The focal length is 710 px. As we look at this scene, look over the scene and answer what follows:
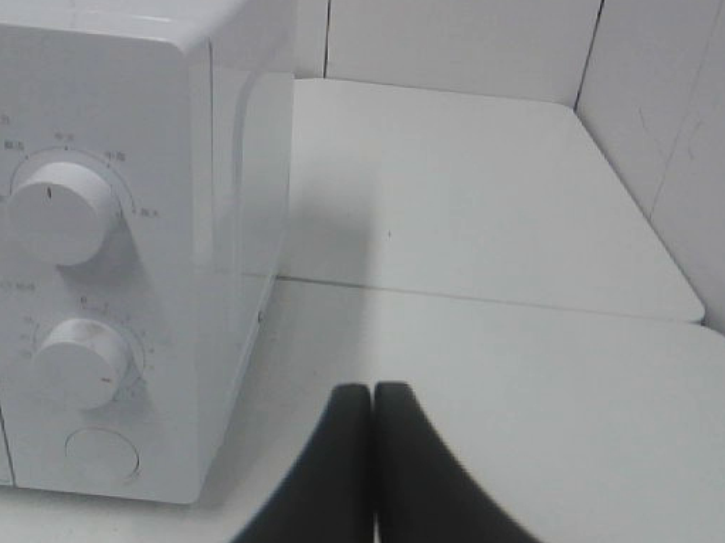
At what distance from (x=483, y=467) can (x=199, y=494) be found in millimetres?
165

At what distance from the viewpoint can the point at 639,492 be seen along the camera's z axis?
418 mm

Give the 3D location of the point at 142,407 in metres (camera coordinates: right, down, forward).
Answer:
(-0.101, 0.063, 0.330)

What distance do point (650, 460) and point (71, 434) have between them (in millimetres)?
331

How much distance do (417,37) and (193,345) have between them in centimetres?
75.2

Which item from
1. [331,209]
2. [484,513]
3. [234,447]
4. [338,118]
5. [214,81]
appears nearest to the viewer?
[484,513]

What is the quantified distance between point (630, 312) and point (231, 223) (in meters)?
0.367

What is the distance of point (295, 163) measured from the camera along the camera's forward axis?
77.7cm

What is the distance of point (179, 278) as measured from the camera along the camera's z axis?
29.3 centimetres

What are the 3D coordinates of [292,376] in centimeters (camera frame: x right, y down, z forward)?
(-4.7, 7.0, 47.8)

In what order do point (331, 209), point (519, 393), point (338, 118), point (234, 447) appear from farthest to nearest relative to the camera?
1. point (338, 118)
2. point (331, 209)
3. point (519, 393)
4. point (234, 447)

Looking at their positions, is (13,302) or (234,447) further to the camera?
(234,447)

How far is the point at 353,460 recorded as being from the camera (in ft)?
0.302

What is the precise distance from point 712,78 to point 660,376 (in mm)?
284

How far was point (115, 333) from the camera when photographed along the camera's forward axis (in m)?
0.306

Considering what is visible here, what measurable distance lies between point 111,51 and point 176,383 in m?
0.148

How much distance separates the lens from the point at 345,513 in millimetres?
80

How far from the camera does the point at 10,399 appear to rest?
331mm

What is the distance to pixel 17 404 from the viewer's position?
13.11 inches

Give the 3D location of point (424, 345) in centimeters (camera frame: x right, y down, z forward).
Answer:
(4.5, 5.4, 51.9)

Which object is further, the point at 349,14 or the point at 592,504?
the point at 349,14

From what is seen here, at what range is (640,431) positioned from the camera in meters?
0.462
